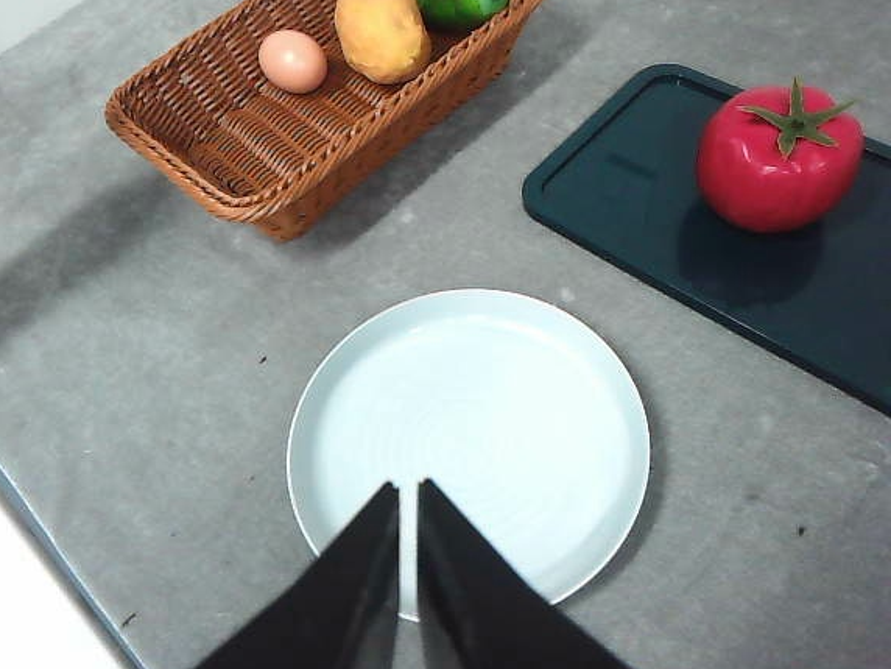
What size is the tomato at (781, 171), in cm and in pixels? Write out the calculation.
Real size ≈ 7.6 cm
Edges: (781, 88), (781, 231)
Size in pixels = 231 - 88 = 143 px
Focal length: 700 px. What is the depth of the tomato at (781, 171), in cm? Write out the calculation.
Distance from the camera = focal length × real size / size in pixels = 700 × 7.6 / 143 = 37.2 cm
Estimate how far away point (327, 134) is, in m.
0.520
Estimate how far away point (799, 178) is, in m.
0.361
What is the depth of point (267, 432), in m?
0.405
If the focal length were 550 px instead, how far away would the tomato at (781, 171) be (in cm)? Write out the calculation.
Distance from the camera = focal length × real size / size in pixels = 550 × 7.6 / 143 = 29.2 cm
